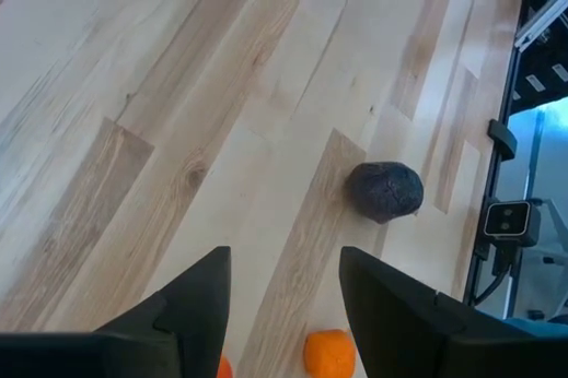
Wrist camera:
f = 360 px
<question>Is moving the gripper left a move toward the dark purple wrinkled fruit near 384,185?</question>
<answer>no</answer>
<question>With the gripper not moving, is it right or left that the small orange fruit near 328,349 must go in the image to align with it?</question>
<answer>left</answer>
<question>in the picture, is the small orange fruit near 328,349 down or up relative to the dark purple wrinkled fruit near 384,185?</question>
<answer>down</answer>
